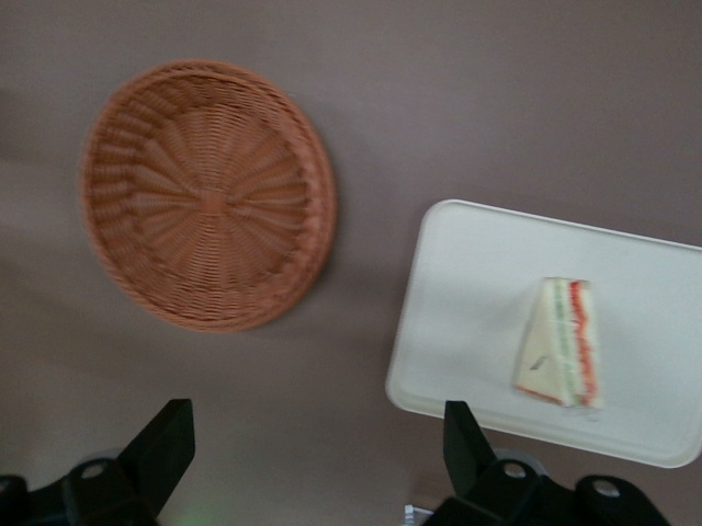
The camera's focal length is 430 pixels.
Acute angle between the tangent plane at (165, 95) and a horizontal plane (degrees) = 58
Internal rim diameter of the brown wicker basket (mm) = 273
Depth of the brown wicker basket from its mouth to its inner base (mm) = 46
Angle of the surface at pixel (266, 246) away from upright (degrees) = 87
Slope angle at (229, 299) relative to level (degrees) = 43
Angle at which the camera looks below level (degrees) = 78
